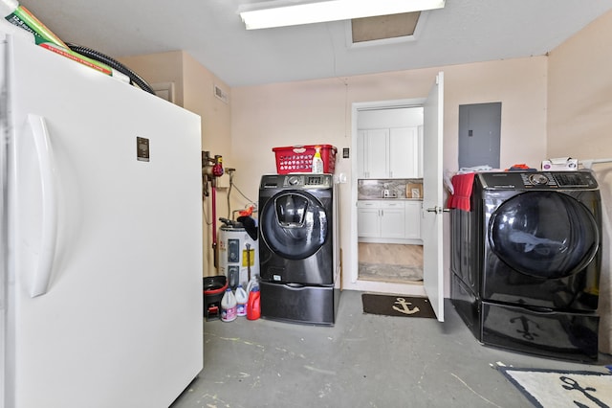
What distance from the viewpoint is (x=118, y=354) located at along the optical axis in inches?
35.9

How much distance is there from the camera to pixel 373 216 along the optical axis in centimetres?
501

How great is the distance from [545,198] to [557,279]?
1.68 feet

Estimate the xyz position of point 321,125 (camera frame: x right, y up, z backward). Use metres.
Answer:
(0.18, 0.87, -2.75)

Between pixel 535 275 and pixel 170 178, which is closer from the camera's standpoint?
pixel 170 178

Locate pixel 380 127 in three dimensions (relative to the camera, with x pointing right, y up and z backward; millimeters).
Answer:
(1519, 1558, -5051)

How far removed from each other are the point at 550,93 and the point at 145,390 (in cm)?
357

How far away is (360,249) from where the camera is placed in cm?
458

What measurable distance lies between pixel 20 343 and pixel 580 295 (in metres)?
2.64

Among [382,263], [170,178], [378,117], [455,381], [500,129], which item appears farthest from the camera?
[378,117]

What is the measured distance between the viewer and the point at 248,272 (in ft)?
7.83

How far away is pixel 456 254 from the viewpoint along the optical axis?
2.22 m

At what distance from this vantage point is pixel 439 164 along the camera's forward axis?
1867 millimetres

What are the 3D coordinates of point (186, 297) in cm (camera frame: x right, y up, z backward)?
(-61, -48, -127)

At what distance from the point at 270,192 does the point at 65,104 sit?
138 cm

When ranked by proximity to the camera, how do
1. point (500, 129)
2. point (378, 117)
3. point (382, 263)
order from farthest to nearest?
point (378, 117), point (382, 263), point (500, 129)

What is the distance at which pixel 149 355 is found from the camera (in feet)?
3.41

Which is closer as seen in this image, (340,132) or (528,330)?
(528,330)

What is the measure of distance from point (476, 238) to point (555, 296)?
54 centimetres

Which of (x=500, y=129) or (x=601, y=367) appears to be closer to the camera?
(x=601, y=367)

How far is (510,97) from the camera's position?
7.68 ft

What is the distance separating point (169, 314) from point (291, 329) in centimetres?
107

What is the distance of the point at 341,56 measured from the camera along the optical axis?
2.25 meters
